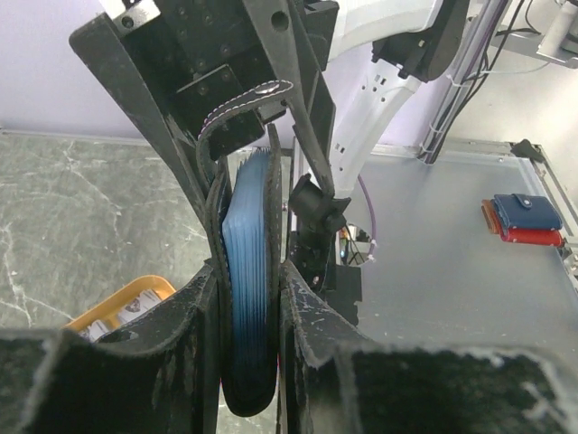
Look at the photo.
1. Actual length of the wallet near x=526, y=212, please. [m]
0.11 m end to end.
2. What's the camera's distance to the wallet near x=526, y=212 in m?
Its depth is about 0.72 m.
